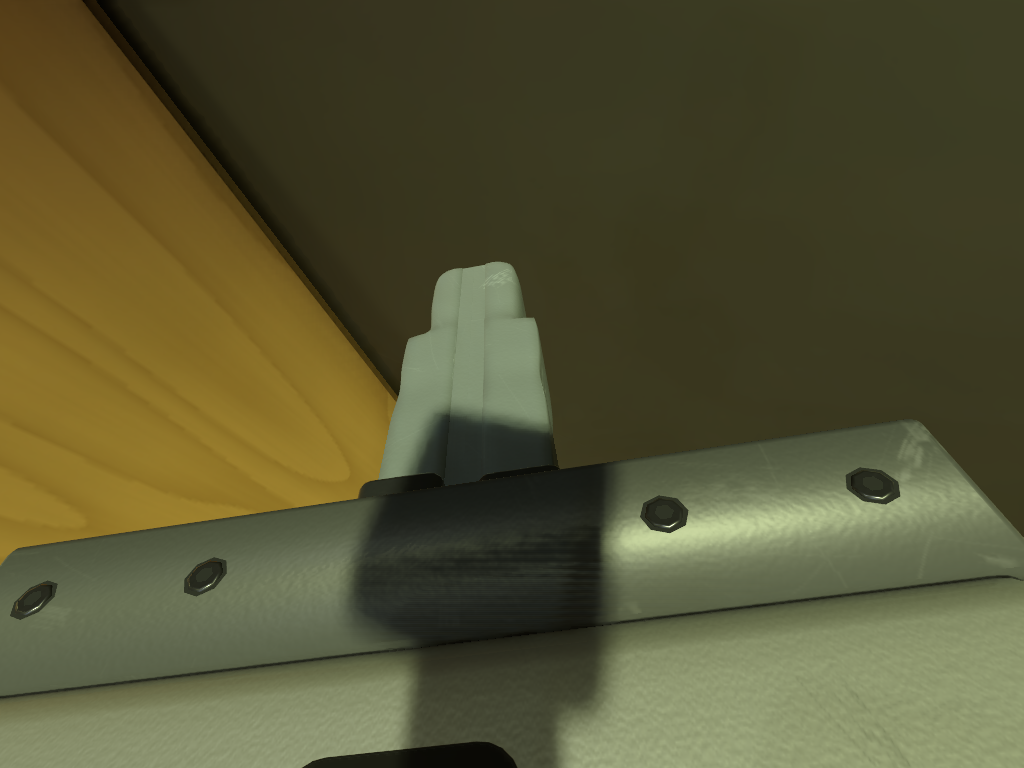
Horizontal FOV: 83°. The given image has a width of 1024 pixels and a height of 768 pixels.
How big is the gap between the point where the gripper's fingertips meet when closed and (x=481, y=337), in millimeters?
36

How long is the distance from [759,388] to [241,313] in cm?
33.3

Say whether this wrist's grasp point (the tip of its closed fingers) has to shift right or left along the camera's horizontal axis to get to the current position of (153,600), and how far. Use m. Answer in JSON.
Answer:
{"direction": "left", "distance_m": 0.031}

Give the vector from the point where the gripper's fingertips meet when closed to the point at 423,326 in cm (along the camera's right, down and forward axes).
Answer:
(-6.0, -2.2, 28.9)

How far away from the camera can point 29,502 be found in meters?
0.315

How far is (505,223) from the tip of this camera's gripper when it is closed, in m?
0.140

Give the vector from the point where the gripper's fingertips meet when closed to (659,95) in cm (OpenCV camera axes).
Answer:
(5.4, -6.9, 3.2)

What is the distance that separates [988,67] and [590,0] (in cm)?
10.2

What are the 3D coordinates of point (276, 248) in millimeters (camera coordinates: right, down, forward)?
(-173, -100, 425)

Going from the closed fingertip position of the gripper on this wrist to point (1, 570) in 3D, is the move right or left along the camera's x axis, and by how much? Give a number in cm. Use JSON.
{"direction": "left", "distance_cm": 5.5}

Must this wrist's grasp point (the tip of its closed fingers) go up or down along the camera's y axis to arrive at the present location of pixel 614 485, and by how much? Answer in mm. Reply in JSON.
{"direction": "down", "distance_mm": 33}

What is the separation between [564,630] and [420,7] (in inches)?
8.34

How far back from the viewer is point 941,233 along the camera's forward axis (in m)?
0.178

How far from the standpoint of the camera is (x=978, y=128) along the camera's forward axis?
0.488 feet

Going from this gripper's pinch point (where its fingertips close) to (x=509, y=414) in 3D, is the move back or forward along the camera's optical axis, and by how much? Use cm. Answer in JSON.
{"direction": "back", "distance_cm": 5.5}

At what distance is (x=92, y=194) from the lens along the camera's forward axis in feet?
0.957

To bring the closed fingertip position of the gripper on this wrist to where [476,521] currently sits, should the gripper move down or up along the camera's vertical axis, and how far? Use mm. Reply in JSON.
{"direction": "down", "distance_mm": 37}

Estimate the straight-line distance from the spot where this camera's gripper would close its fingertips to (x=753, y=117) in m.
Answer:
0.102

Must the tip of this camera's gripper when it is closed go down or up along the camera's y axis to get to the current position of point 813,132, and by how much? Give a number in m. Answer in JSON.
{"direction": "up", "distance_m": 0.052}

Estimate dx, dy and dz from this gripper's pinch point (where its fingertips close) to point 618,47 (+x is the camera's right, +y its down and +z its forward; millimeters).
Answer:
(40, -80, 25)
